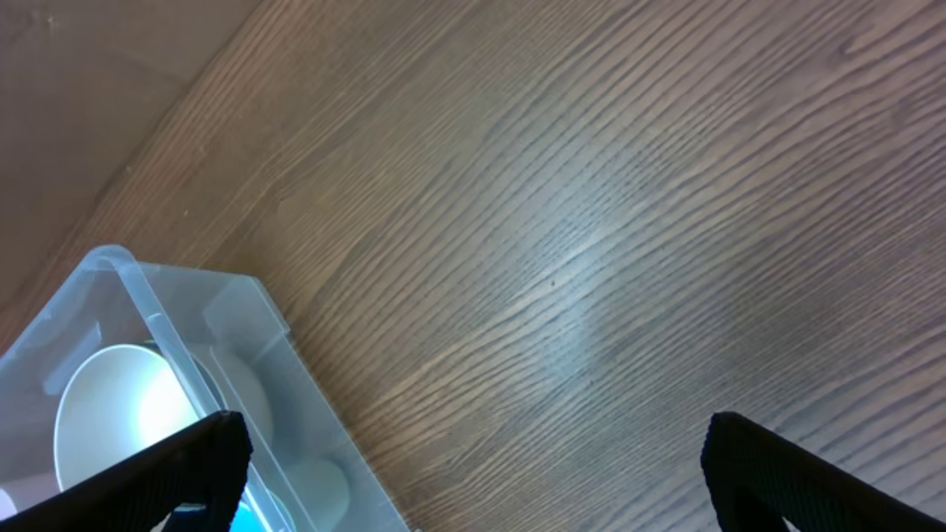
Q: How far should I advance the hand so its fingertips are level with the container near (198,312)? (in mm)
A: 252 mm
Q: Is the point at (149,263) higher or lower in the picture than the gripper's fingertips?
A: higher
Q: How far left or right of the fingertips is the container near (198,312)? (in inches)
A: 8.4 in left
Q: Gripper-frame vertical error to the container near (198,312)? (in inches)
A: 4.7 in down
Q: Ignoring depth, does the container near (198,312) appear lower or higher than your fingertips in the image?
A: higher
